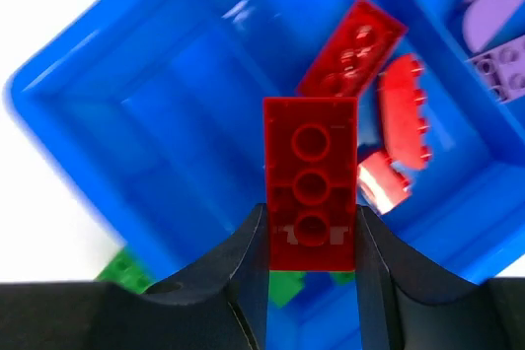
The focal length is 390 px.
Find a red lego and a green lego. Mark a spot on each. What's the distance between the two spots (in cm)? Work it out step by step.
Red lego: at (310, 131), depth ≈ 13.1 cm
Green lego: at (123, 270), depth ≈ 23.4 cm
Offset across the image ≈ 14.0 cm
Depth offset = 23.4 - 13.1 = 10.3 cm
Total distance = √(offset across the image² + depth offset²) = √(14.0² + 10.3²) = 17.4 cm
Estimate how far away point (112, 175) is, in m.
0.176
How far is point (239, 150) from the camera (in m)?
0.244
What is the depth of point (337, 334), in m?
0.202
